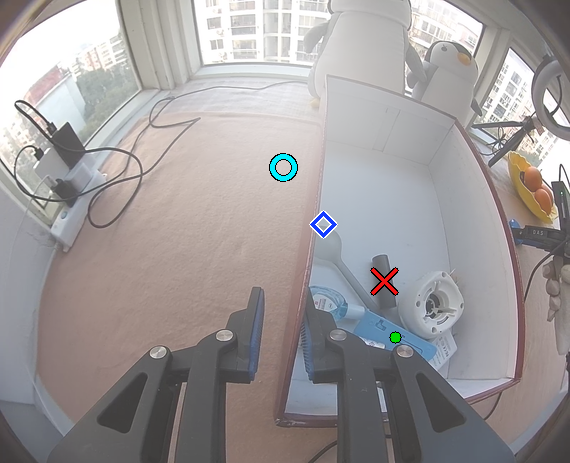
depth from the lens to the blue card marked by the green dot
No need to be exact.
15 cm
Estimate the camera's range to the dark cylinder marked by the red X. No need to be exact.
18 cm
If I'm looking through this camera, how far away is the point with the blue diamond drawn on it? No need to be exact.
22 cm
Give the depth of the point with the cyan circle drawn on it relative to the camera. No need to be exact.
26 cm
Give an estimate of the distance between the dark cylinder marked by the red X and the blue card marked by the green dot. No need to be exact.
5 cm
